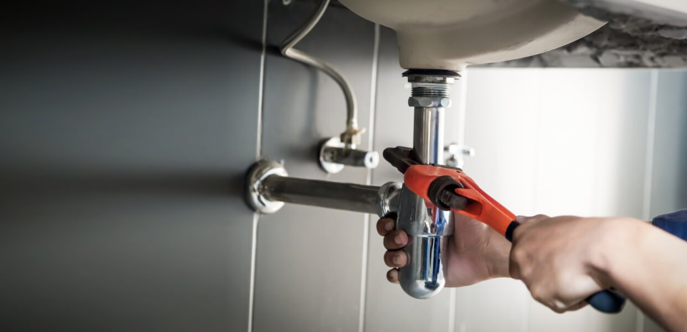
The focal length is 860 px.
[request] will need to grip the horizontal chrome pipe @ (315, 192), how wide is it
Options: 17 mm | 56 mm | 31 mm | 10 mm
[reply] 31 mm
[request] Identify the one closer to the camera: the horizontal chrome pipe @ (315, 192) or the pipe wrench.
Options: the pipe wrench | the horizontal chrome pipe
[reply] the pipe wrench
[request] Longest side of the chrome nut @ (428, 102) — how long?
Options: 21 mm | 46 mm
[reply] 46 mm
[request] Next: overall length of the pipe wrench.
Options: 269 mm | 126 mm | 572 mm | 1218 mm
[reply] 269 mm
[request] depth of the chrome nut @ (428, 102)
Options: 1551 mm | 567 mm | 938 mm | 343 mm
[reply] 938 mm
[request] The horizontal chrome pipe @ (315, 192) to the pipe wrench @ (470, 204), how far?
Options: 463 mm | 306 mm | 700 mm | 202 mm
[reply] 306 mm
